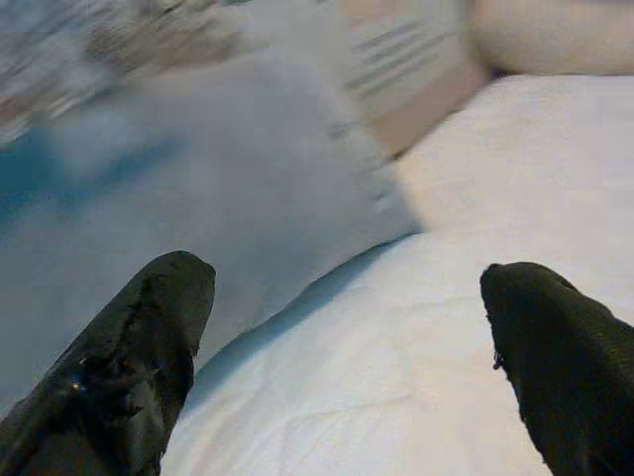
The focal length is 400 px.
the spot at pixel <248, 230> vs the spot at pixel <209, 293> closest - The spot at pixel <209, 293>.
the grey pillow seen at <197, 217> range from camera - 11 inches.
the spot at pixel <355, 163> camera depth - 14 inches.
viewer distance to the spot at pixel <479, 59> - 35 inches.
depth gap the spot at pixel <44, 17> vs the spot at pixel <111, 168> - 2 inches.
